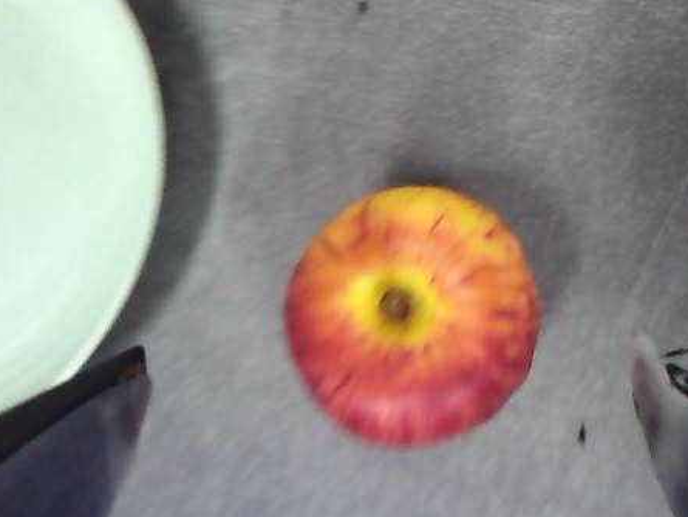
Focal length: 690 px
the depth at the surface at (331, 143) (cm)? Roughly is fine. 25
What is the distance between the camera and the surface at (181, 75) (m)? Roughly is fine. 0.26
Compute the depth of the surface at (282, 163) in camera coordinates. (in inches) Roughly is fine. 10
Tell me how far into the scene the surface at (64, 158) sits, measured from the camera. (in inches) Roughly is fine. 10
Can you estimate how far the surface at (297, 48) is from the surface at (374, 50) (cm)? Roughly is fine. 3
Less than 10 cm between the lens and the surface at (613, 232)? Nope
